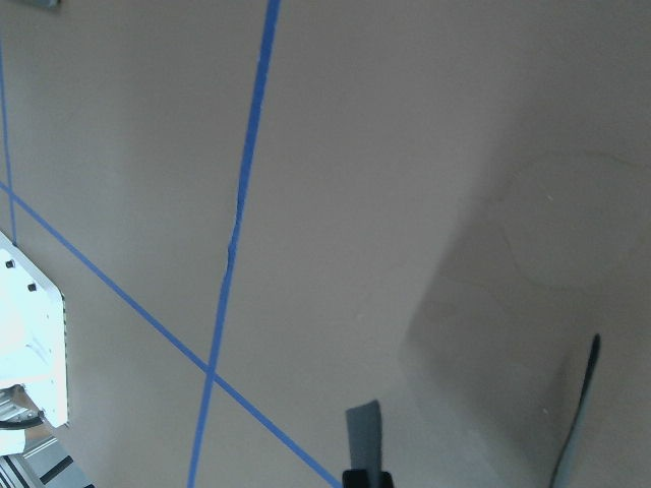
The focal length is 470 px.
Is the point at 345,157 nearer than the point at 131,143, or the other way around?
the point at 345,157

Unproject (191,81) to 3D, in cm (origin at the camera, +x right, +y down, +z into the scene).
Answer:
(-10.1, -12.1, 35.4)

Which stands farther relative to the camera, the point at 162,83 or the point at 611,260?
the point at 162,83

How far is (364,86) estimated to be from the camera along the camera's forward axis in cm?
27.2

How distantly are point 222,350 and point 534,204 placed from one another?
298 mm

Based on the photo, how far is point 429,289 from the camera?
28.3 centimetres

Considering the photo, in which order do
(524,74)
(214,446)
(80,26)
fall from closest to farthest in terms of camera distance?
1. (524,74)
2. (80,26)
3. (214,446)

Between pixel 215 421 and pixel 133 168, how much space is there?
0.839 ft

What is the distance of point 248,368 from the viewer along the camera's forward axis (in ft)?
1.344

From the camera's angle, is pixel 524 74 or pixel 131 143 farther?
pixel 131 143

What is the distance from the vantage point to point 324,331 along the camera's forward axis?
13.53 inches

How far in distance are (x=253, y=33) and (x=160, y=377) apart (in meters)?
0.370

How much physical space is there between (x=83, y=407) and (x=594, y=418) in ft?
2.121

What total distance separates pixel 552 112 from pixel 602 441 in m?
0.174

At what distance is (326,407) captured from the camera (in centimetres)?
36.5

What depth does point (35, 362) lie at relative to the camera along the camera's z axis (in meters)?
0.649

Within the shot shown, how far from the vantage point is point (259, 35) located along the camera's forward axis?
305 mm

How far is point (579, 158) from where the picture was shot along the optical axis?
218 millimetres

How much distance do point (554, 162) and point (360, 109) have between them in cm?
11.1

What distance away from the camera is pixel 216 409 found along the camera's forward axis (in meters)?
0.457

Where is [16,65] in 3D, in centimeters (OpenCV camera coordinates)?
(-33.4, -19.2, 50.5)

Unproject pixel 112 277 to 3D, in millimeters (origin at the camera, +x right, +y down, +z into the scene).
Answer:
(-230, 37, 507)

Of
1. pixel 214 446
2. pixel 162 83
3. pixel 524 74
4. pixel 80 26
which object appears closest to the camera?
pixel 524 74
